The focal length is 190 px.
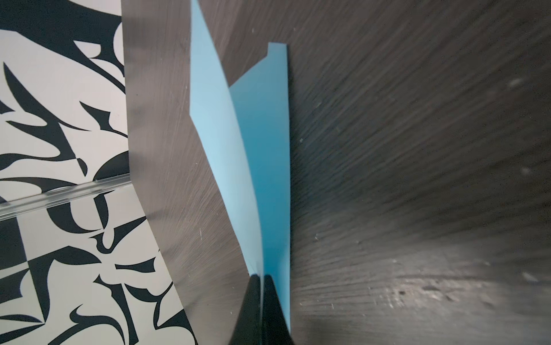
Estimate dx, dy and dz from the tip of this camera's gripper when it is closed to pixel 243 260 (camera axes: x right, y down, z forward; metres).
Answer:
(-0.021, 0.038, 0.116)

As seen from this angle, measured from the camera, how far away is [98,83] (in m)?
0.41

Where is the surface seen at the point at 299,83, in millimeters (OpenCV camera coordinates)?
(19, -47, 107)

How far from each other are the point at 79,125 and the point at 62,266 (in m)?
0.40

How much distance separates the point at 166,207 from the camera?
0.41m

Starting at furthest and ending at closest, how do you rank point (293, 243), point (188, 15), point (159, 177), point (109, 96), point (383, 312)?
1. point (109, 96)
2. point (159, 177)
3. point (188, 15)
4. point (293, 243)
5. point (383, 312)

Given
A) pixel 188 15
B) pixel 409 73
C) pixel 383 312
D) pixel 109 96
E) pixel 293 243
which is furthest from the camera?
pixel 109 96

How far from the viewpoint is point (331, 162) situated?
0.10m

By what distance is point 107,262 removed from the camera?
0.61m

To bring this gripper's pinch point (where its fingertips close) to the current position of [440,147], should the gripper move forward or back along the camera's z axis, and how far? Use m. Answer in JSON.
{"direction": "back", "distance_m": 0.023}

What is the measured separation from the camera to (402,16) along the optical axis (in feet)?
0.23

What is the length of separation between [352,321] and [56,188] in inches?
33.08

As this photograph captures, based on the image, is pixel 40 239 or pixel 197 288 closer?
pixel 197 288

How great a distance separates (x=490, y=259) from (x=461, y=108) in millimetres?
52

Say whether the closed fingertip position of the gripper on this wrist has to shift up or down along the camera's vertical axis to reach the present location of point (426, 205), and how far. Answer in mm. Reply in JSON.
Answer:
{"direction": "up", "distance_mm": 38}

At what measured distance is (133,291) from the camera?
0.61 meters

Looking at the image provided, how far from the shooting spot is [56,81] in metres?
0.37

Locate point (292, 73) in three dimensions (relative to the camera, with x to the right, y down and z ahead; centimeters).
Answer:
(1.6, -5.3, 10.8)

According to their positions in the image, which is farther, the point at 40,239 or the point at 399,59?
the point at 40,239

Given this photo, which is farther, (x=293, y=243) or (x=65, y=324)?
(x=65, y=324)

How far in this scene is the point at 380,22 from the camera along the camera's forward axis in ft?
0.24

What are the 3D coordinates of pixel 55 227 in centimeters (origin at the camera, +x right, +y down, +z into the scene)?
(-63.4, 15.1, 58.2)

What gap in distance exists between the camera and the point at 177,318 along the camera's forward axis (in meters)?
0.63

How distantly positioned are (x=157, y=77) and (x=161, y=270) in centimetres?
62.9

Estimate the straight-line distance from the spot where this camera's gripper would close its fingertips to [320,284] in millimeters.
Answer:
61

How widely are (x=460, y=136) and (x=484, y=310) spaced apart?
64 millimetres

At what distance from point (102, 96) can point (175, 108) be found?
1.097 feet
